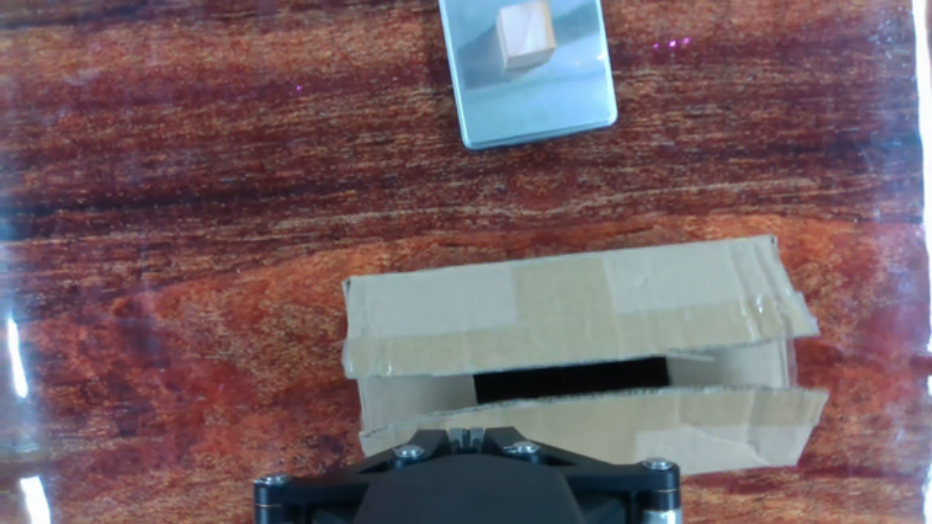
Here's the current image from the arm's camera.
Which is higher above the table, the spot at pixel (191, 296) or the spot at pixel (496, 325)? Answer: spot at pixel (496, 325)
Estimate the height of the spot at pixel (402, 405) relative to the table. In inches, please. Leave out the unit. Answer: 5.8
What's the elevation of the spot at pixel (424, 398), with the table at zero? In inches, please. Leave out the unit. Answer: 5.8
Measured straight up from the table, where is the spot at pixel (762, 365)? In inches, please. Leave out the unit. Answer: 5.8
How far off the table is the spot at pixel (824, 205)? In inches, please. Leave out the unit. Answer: 0.0
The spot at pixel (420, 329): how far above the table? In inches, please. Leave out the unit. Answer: 6.3
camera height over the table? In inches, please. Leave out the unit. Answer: 18.2
